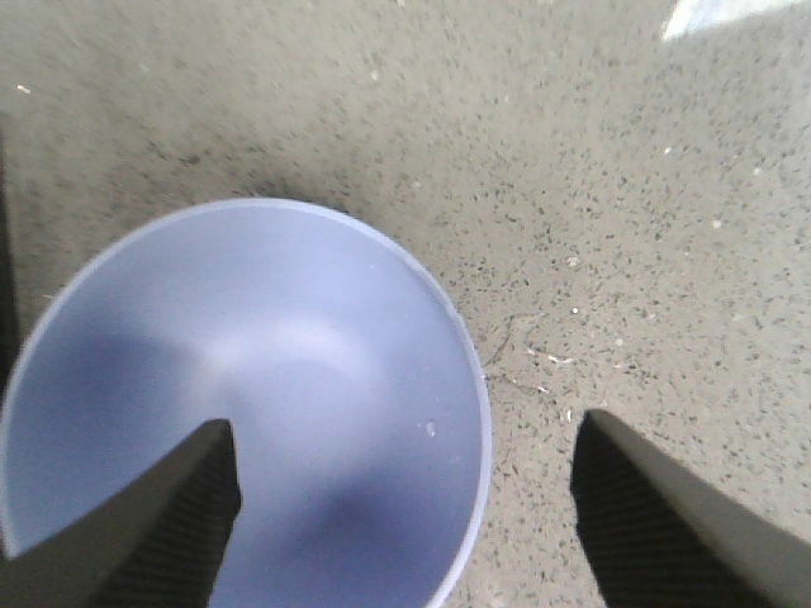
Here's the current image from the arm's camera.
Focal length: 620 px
Question: Sideways adjustment for the light blue bowl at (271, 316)? (in cm) Roughly is fine.
Answer: 6 centimeters to the left

Question: How far is the light blue bowl from me, looking through this camera? (in cm) Roughly is fine.
Answer: 26 centimeters

